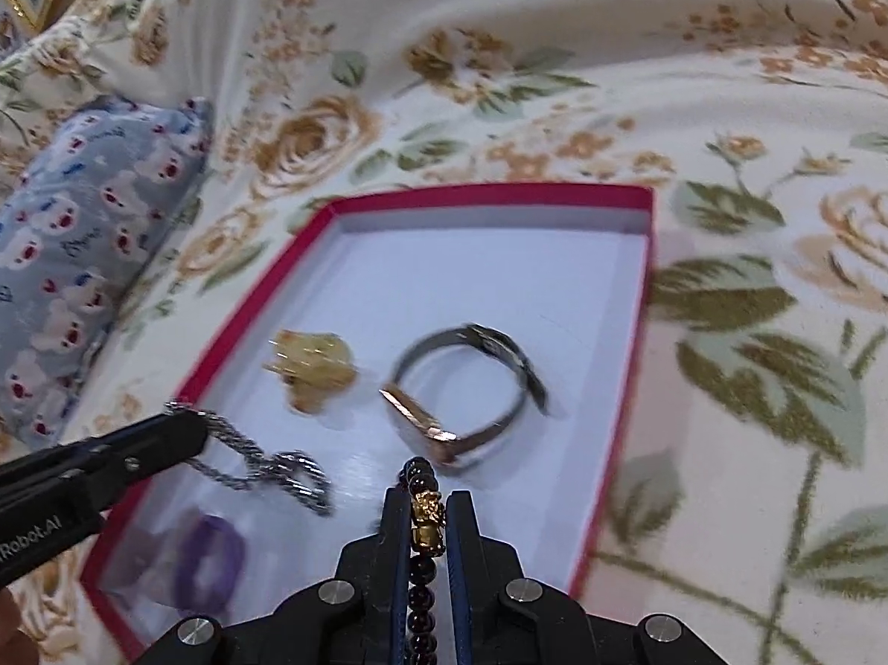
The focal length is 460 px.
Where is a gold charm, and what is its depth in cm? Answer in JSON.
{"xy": [315, 368], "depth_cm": 20.9}
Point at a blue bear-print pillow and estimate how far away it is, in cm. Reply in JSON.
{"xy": [47, 315], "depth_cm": 42.5}
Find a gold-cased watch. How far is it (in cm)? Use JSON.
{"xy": [448, 445], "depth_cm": 16.2}
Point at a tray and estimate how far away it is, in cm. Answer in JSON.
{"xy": [547, 264], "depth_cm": 21.9}
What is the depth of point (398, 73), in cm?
37.9
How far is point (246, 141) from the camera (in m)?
0.495
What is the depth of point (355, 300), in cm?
26.1
